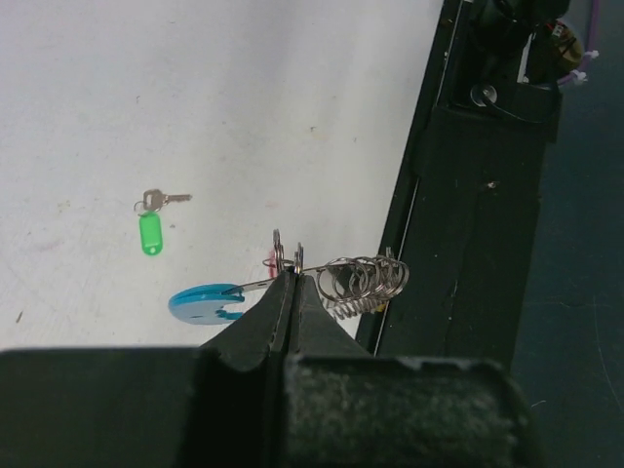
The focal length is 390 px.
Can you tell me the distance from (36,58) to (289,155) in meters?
0.333

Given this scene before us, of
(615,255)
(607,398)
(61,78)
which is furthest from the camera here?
(61,78)

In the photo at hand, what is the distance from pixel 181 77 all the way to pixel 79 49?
13.4cm

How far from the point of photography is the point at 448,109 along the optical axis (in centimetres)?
44.1

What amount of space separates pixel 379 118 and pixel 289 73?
0.120 meters

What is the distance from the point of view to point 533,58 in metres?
0.459

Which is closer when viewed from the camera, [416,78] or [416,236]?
[416,236]

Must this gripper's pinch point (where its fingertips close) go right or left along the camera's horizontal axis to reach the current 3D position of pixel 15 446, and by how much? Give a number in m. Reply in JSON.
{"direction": "left", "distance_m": 0.018}

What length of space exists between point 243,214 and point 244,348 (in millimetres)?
350

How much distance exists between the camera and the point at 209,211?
16.56 inches

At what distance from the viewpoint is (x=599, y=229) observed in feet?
1.351

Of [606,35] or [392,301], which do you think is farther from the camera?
[606,35]

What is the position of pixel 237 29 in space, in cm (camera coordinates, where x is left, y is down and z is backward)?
(8.8, -25.4, -46.4)

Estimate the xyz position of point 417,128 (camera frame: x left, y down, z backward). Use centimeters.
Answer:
(-12.4, -12.7, -44.1)

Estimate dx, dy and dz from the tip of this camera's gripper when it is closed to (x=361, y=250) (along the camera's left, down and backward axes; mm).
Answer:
(-60, -5, -262)

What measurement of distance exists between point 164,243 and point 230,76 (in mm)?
210

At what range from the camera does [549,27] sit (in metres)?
0.467

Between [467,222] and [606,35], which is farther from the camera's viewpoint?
[606,35]

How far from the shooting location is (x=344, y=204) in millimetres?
421

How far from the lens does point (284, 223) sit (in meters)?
0.417

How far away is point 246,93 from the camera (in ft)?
1.467

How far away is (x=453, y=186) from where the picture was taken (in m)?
0.423

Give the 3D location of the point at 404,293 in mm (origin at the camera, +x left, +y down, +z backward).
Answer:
(-99, 58, -401)

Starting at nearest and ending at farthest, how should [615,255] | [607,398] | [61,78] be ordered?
[607,398] → [615,255] → [61,78]

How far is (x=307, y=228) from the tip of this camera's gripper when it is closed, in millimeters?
268

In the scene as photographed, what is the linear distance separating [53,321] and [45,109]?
0.246 meters

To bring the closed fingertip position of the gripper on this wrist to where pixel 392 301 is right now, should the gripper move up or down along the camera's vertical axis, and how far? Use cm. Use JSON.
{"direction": "down", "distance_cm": 4.9}
